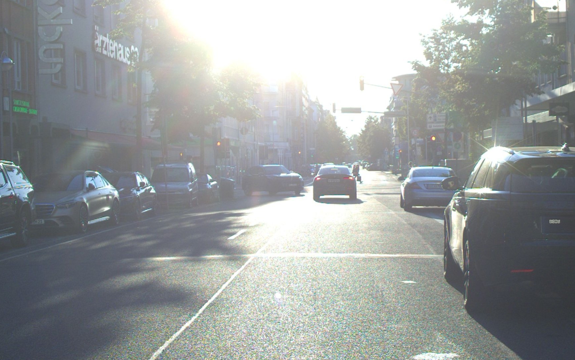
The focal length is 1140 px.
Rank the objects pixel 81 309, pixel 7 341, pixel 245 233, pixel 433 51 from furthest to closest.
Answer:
pixel 433 51
pixel 245 233
pixel 81 309
pixel 7 341

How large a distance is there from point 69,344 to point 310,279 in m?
5.13

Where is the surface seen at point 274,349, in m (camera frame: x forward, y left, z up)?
(9.20, 0.11, -1.36)

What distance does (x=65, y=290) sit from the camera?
1403cm

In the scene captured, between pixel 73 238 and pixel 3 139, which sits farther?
pixel 3 139

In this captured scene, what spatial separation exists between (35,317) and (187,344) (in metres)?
2.79

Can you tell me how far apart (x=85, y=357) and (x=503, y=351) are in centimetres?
335

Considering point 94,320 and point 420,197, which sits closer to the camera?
point 94,320

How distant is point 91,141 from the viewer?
4488 cm

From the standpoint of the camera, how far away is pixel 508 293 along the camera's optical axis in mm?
11334

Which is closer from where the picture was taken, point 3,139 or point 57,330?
point 57,330

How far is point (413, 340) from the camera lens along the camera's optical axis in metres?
9.84

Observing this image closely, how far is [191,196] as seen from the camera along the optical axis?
42126 millimetres

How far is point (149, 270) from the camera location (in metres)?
16.3

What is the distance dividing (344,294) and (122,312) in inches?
103

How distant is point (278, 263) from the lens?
16711 mm

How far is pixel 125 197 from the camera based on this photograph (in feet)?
99.6

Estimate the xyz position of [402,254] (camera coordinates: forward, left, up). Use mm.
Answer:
(18603, -1876, -1206)

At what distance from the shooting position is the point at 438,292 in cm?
1317

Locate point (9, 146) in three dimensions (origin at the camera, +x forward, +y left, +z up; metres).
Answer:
(34.75, 8.49, 1.03)

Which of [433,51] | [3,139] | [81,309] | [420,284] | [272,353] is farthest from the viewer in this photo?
[433,51]

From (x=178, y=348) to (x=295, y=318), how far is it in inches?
75.2

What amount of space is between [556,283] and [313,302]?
2.80m
